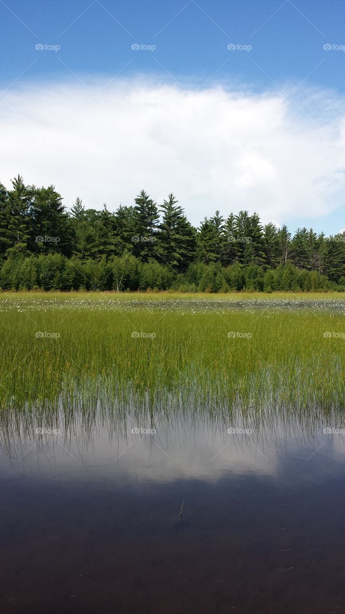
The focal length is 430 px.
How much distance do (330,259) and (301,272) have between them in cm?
1959

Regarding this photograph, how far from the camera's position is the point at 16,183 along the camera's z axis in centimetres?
4844

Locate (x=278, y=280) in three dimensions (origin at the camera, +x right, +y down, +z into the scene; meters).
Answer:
(13.43, -3.39, 54.88)

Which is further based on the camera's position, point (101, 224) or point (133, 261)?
point (101, 224)

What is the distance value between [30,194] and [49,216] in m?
3.05

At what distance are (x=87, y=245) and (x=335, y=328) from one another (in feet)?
134

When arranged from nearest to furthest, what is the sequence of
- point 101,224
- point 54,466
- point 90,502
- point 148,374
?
1. point 90,502
2. point 54,466
3. point 148,374
4. point 101,224

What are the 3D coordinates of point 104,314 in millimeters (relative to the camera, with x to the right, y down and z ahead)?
(-2742, 319, 17359)

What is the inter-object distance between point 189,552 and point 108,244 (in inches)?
2037

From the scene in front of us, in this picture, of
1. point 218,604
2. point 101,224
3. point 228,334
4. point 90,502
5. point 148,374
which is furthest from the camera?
point 101,224

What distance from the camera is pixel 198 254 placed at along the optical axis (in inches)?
2296

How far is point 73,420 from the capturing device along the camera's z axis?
19.6 feet

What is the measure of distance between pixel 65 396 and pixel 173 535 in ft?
12.1

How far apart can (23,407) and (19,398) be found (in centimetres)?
25

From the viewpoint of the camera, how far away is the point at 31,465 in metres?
4.61

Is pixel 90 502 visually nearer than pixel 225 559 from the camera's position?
No

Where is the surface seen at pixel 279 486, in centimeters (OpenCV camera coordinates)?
(104, 174, 420)

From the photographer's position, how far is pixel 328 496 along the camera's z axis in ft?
13.1

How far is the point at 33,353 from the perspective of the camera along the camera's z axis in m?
9.08

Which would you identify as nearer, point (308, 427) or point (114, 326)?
point (308, 427)

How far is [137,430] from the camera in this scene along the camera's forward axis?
5688mm

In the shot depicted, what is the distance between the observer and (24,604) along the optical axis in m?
2.66

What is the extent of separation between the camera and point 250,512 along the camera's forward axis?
3711 millimetres
